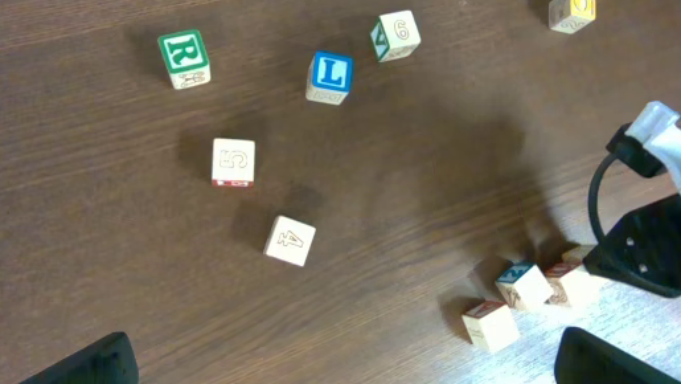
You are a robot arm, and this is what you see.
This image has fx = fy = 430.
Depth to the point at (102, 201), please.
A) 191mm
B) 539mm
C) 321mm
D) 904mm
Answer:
C
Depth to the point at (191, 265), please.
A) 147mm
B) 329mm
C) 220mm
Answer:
B
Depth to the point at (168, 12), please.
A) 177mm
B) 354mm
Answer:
B
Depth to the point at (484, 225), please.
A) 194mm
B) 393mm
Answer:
B
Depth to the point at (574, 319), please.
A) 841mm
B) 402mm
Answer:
B
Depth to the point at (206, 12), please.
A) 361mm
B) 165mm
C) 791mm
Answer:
A
